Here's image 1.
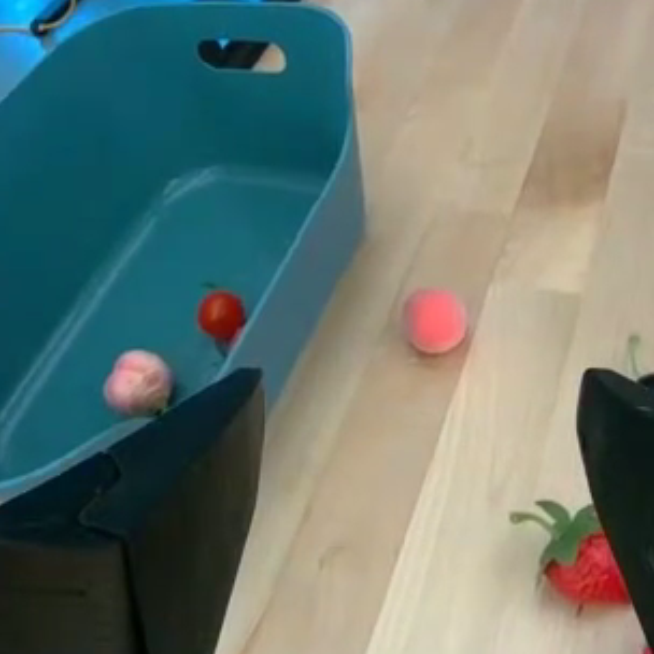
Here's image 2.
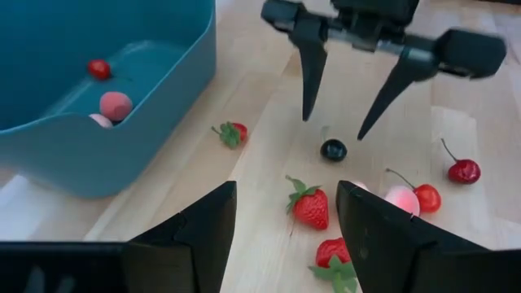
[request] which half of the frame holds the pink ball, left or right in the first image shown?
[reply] right
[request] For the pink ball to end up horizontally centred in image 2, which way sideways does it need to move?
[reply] left
